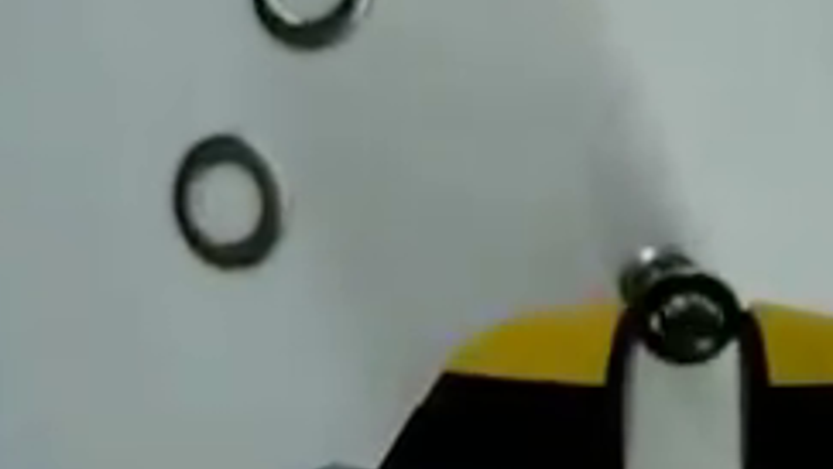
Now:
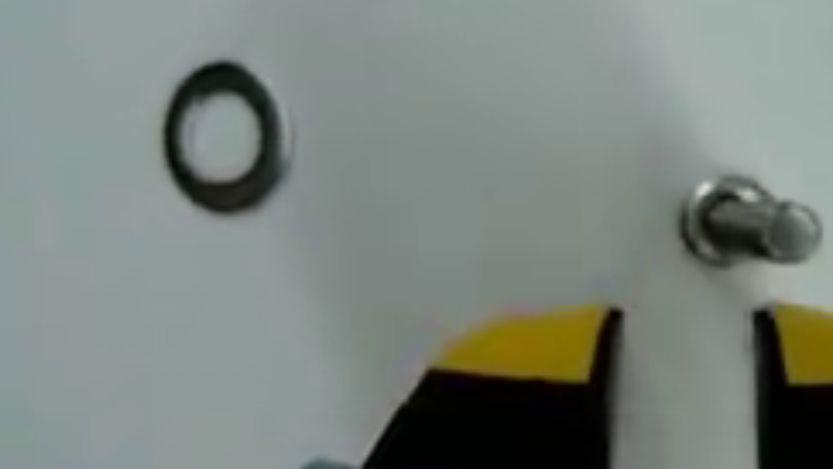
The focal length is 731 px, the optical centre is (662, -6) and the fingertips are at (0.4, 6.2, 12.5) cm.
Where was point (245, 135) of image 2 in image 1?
[247, 202]
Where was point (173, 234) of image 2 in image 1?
[181, 290]
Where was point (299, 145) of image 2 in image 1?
[296, 209]
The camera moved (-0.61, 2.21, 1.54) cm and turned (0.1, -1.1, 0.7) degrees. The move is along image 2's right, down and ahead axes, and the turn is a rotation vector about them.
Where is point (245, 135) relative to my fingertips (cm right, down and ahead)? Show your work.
Same point in image 1: (247, 202)
Lens distortion: too large to triangulate
Depth ~ 14.5 cm
Right of the camera ~ -9.5 cm
Down from the camera ~ 3.2 cm
Offset = (right, down, depth) - fingertips = (-9.5, 3.2, 14.5) - (0.4, 6.2, 12.5) = (-9.9, -3.0, 2.0) cm
Between the fingers? no
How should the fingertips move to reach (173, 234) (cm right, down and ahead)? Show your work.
Same point in image 1: (181, 290)
Lens distortion: too large to triangulate
Depth ~ 13.7 cm
Right of the camera ~ -11.5 cm
Down from the camera ~ 5.7 cm
Offset = (right, down, depth) - fingertips = (-11.5, 5.7, 13.7) - (0.4, 6.2, 12.5) = (-11.9, -0.5, 1.2) cm
Between the fingers? no
